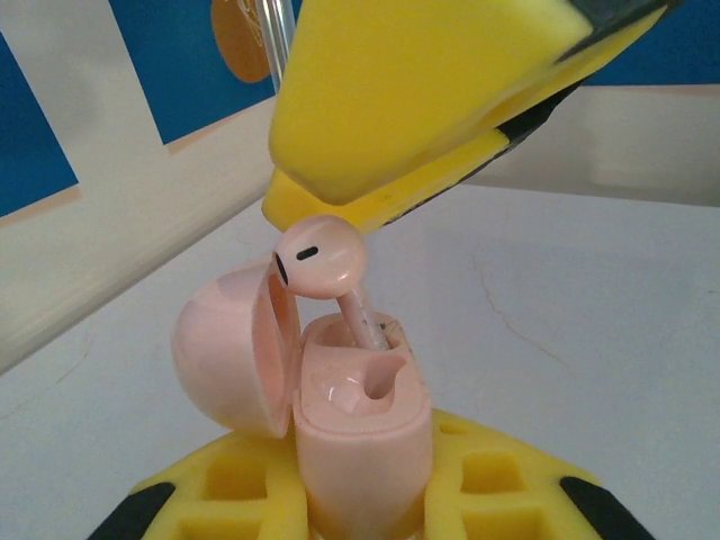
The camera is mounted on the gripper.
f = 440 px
is the pink earbud at [321, 257] further away than 10 cm from cam

no

Need depth of pixel [671, 69] from the camera. Give it in cm.

52.7 cm

Compare the depth of pixel [555, 122] and the pink charging case at [366, 449]. Which is farther?

pixel [555, 122]

If I'm looking through this camera, how far away is pixel [591, 299]? Give it in cm.

41.9 cm

Depth reading at pixel [183, 160]? Give it in cm.

62.5 cm

Find which of pixel [226, 155] and pixel [43, 227] lies farther from the camera.

pixel [226, 155]

Quick one: depth of pixel [451, 38]? Give it in cm.

5.0 cm

